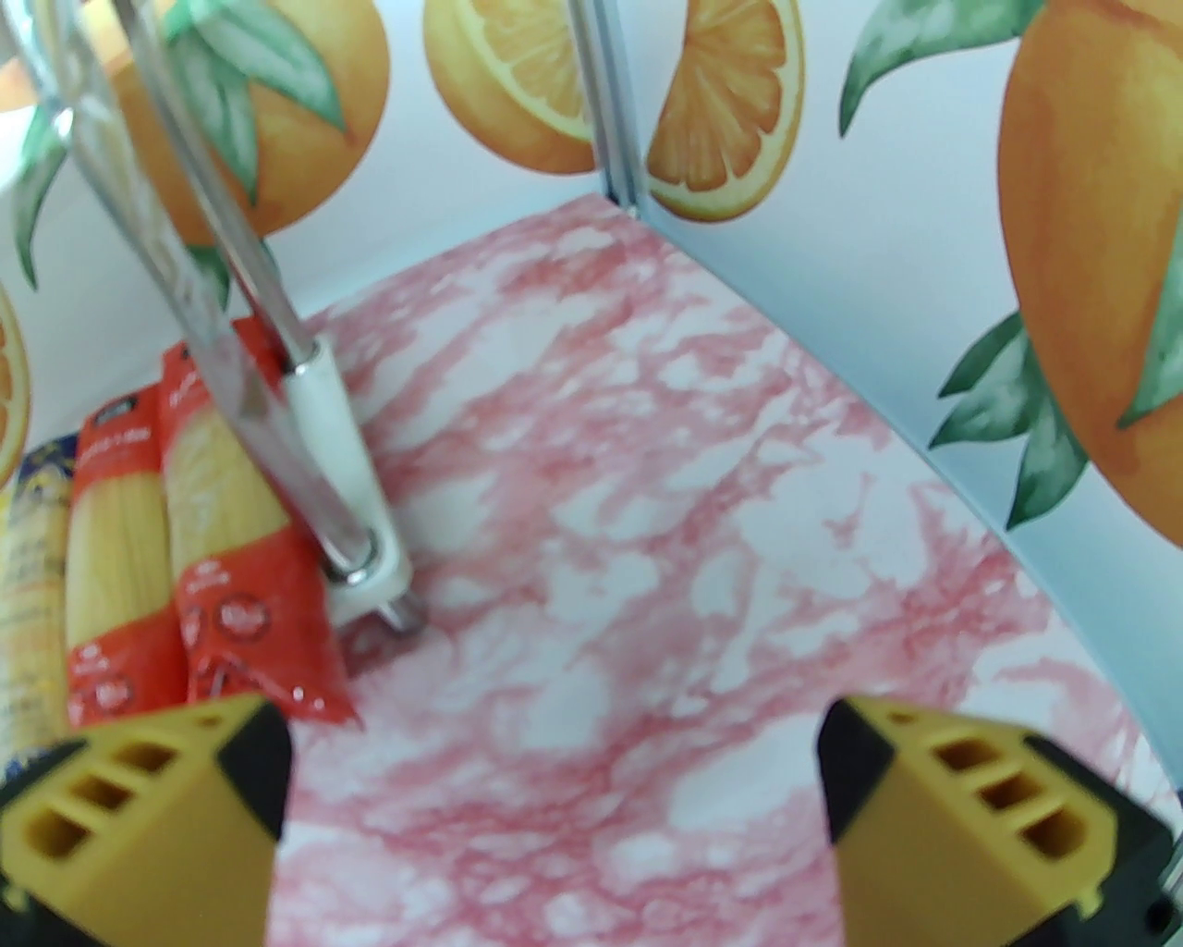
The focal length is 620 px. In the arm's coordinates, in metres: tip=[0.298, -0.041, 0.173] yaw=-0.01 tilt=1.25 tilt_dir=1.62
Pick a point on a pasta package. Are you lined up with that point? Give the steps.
Pasta package: at (248, 584)
Spot straight below the gripper: (637, 851)
Gap right in the image ≈ -0.131 m
Gap up in the image ≈ 0.082 m
Image right, in the arm's axes = (cos(yaw), sin(yaw)) = (cos(-0.01), sin(-0.01)) = (1.000, -0.010)
Image up, in the arm's axes = (-sin(yaw), cos(yaw)) = (0.010, 1.000)
Move = gap right × image right + gap up × image up = -0.131 × (1.000, -0.010) + 0.082 × (0.010, 1.000) = (-0.130, 0.083) m
Goal = tip + move = (0.298, -0.041) + (-0.130, 0.083) = (0.168, 0.042) m
Length of the move = √((-0.130)² + 0.083²) = 0.154 m
Lined up (within 0.02 m)? 0.154 ≥ 0.02, so no
